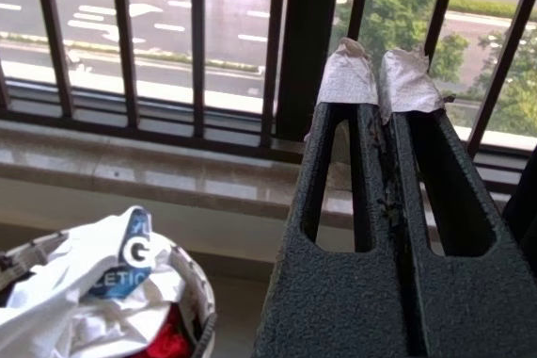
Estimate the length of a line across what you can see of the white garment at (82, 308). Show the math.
Actual span ≈ 17.5 cm
Endpoints: (41, 267), (130, 355)
Span in pixels = √((130 - 41)² + (355 - 267)²) = 125 px
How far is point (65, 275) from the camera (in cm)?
80.5
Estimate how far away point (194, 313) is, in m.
0.922
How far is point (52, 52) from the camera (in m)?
1.145
